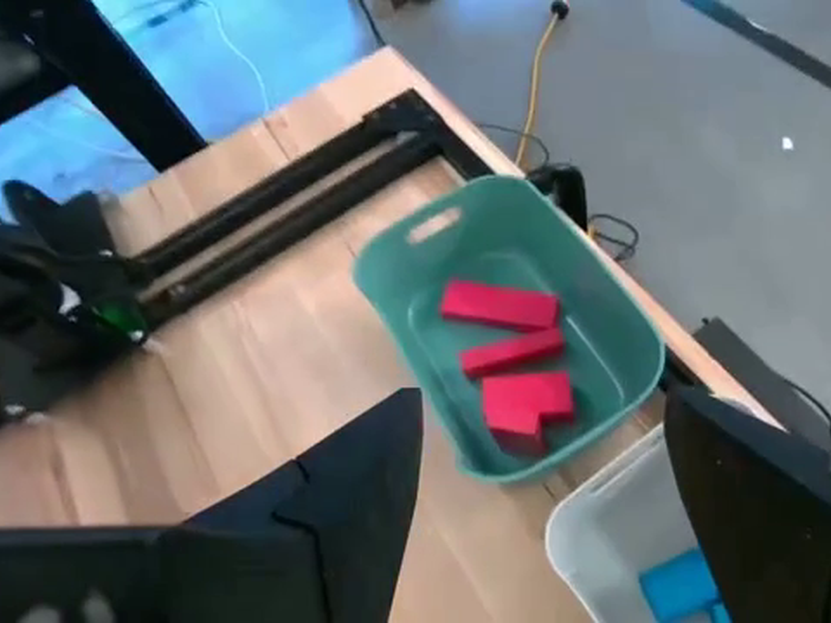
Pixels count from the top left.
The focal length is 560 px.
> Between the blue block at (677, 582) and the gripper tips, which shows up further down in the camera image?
In the camera image, the blue block at (677, 582) appears further down.
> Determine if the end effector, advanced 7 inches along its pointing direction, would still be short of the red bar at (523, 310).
yes
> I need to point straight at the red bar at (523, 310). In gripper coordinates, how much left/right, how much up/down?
In the gripper's frame, pointing the fingers straight at the red bar at (523, 310) calls for a shift of 0.9 centimetres to the right and 9.2 centimetres down.
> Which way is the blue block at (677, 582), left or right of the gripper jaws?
Right!
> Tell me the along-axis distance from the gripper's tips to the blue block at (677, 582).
Around 14.9 centimetres to go.
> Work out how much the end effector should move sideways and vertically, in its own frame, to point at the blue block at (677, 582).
It's 9.3 centimetres to the right and 20.1 centimetres down in the gripper's frame.
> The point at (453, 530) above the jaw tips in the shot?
No.
